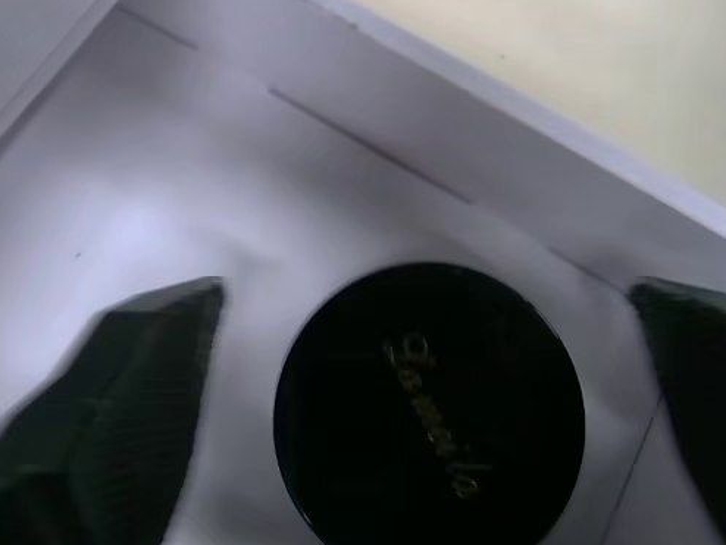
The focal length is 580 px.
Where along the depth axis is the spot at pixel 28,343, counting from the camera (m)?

0.11 m

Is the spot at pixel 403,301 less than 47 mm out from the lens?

no

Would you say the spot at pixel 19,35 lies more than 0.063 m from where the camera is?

yes

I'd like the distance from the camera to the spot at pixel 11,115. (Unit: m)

0.08 m

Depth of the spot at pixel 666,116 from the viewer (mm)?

152 mm

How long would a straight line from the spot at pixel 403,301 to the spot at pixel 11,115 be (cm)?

6 cm

